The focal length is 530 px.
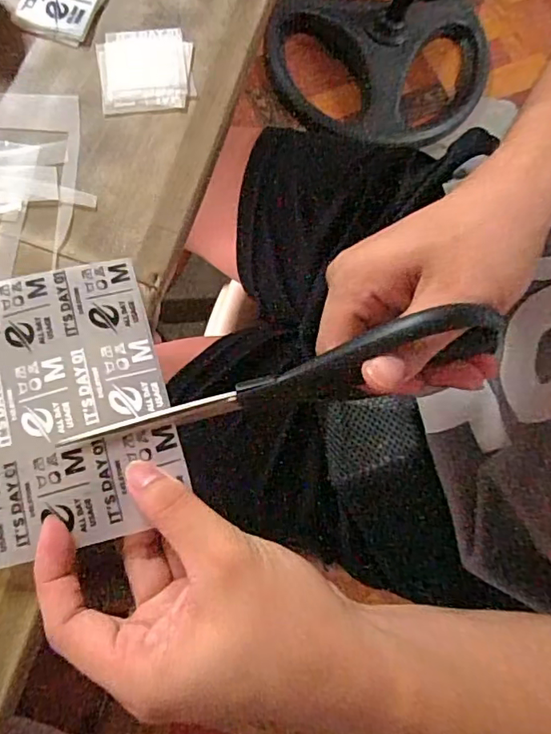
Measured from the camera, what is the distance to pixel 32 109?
26.1 cm

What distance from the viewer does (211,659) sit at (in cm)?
18.8

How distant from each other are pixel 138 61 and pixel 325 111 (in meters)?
1.040

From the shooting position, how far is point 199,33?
29.4 centimetres

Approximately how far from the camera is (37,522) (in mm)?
217

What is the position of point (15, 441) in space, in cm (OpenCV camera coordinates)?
(-12.2, 3.4, 22.4)

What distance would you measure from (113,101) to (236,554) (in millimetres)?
239

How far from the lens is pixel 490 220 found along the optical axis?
0.790 feet

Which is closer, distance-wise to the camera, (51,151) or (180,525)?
(180,525)

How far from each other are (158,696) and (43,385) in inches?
5.17

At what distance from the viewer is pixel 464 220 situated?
240 mm

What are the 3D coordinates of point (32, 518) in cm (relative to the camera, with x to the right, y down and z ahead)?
(-10.9, 6.6, 21.8)

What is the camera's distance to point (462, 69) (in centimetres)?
129.7

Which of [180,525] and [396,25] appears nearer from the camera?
[180,525]

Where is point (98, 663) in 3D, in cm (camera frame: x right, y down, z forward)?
(-6.7, 10.5, 18.7)

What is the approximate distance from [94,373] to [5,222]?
9.5 cm

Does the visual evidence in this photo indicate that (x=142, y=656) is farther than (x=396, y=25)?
No

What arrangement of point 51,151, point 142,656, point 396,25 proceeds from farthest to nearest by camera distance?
point 396,25 > point 51,151 > point 142,656

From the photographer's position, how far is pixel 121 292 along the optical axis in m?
0.252

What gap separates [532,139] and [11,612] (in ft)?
1.031

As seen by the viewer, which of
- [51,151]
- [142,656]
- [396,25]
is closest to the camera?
[142,656]

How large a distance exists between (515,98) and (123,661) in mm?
1483

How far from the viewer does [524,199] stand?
24.6 cm
